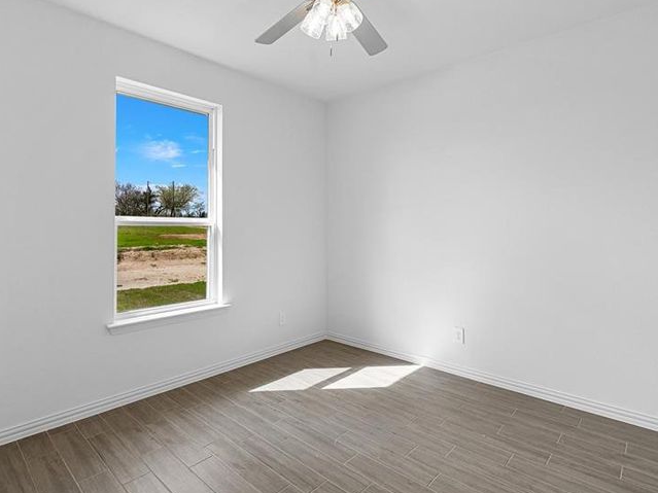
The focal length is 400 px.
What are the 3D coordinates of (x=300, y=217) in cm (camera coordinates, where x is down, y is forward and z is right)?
(-30, 399, -30)

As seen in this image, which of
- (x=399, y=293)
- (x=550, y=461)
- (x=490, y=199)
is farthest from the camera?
(x=399, y=293)

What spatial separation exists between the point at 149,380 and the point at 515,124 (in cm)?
327

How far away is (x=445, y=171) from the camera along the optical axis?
11.0 feet

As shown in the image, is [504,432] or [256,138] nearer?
[504,432]

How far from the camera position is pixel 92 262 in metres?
2.53

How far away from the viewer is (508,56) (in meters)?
2.96

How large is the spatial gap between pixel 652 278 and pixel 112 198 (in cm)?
345

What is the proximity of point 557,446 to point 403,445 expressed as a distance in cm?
86

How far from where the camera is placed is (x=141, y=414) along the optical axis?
8.46ft

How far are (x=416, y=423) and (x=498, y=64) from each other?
2.64m

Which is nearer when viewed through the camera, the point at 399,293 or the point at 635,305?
the point at 635,305

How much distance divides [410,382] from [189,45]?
3055 mm

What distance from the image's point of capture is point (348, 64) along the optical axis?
10.5 feet

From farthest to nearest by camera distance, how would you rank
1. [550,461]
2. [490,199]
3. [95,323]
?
1. [490,199]
2. [95,323]
3. [550,461]

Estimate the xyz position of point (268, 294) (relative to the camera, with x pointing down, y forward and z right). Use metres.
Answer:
(0.45, 3.70, -0.57)

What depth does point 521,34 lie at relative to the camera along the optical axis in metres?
2.75

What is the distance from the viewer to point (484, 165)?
10.3 ft

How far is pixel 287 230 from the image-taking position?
3.86 meters

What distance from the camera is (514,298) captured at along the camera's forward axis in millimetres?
3012

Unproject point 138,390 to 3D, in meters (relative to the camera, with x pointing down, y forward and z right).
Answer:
(1.01, 2.78, -1.34)

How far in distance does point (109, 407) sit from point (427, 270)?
263cm
